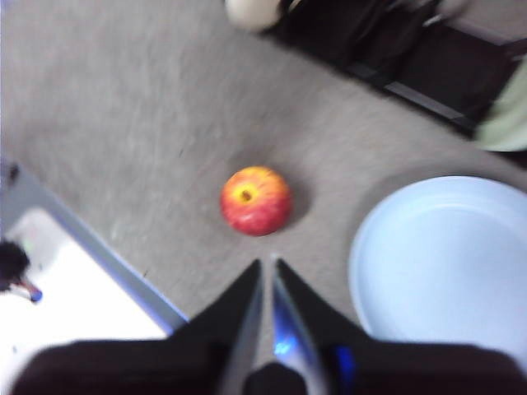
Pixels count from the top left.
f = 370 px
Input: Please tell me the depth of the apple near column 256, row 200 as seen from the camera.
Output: approximately 36.8 centimeters
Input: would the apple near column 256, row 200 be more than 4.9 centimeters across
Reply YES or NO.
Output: YES
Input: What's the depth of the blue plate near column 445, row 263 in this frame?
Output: approximately 36.4 centimeters
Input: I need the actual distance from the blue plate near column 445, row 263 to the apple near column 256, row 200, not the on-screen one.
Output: approximately 19.5 centimeters
